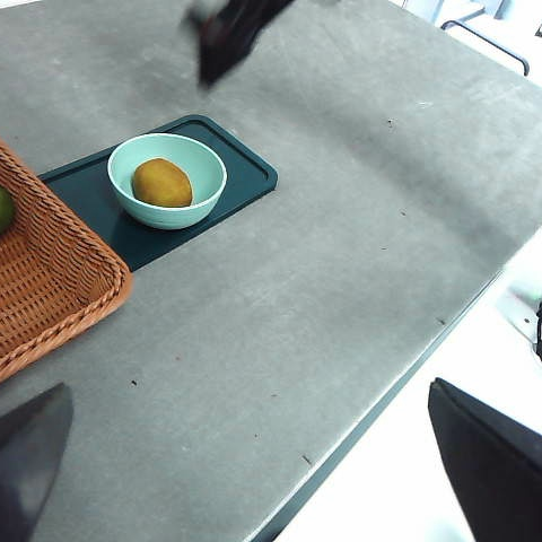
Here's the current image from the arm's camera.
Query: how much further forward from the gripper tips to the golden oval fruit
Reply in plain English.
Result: 42.3 centimetres more.
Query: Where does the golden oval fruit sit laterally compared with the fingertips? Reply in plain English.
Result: Probably 9.6 centimetres left.
